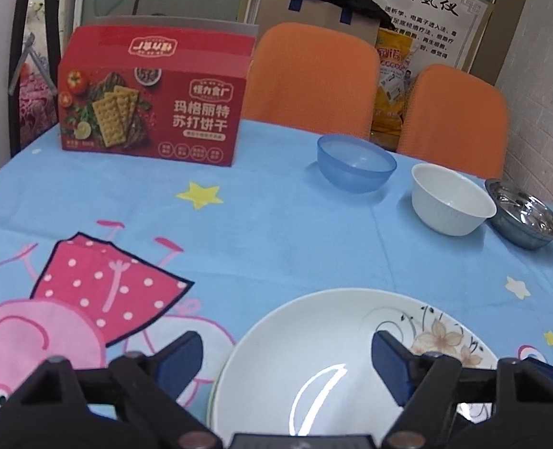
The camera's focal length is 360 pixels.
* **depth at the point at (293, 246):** 310 mm
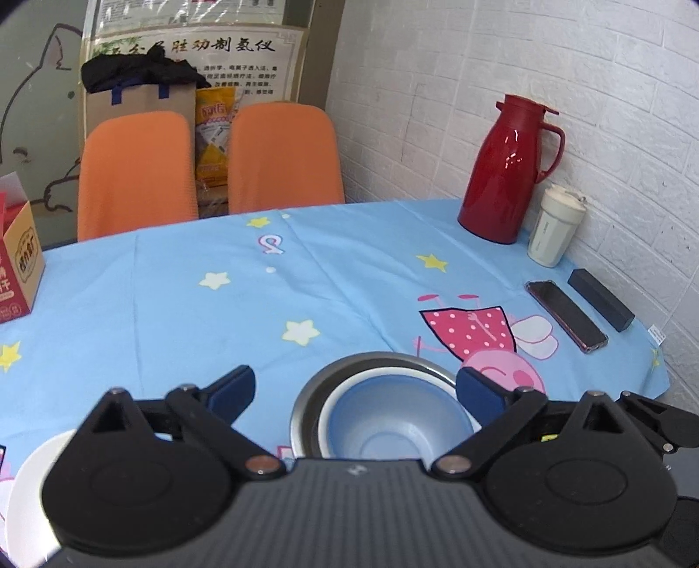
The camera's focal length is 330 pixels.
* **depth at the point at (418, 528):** 43 mm
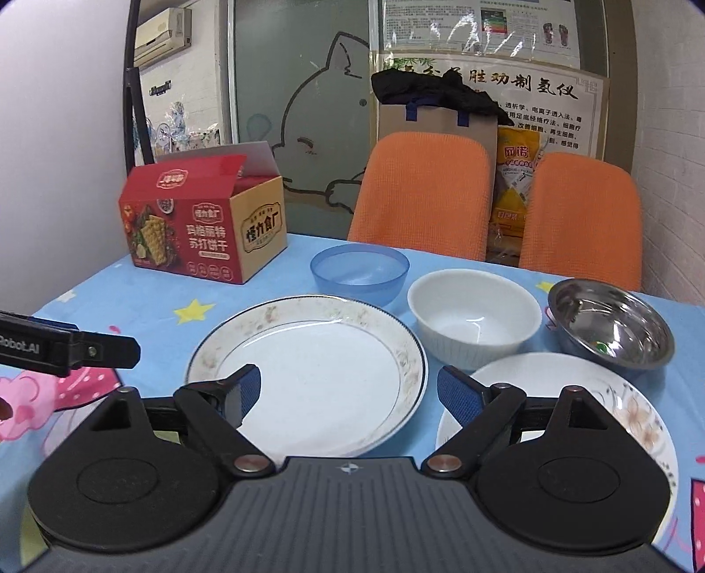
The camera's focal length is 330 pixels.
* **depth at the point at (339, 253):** 360 mm
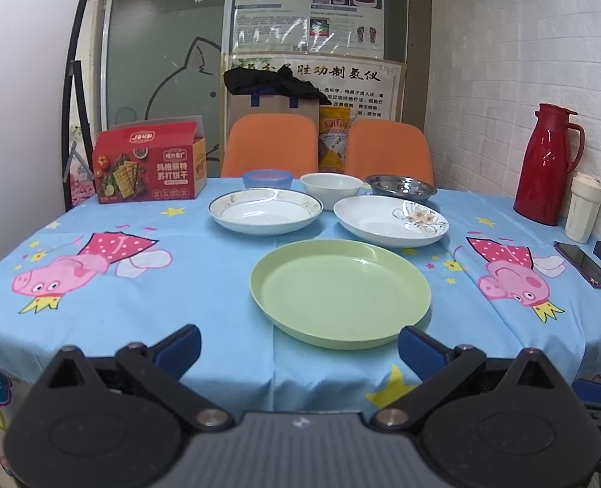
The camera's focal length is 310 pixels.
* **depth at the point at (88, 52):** 1257 mm
